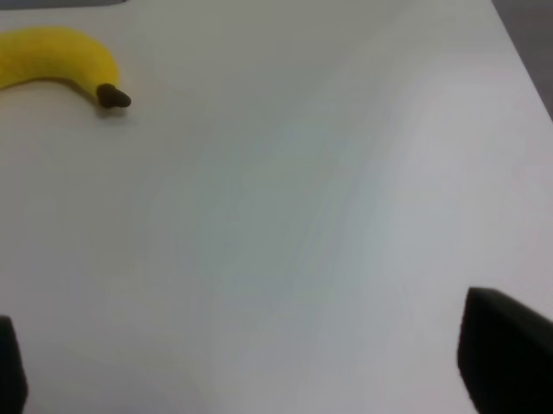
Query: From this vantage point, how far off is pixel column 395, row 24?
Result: I'd say 0.598 m.
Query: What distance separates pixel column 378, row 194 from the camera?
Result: 0.460 m, roughly.
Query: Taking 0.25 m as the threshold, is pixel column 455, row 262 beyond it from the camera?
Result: yes
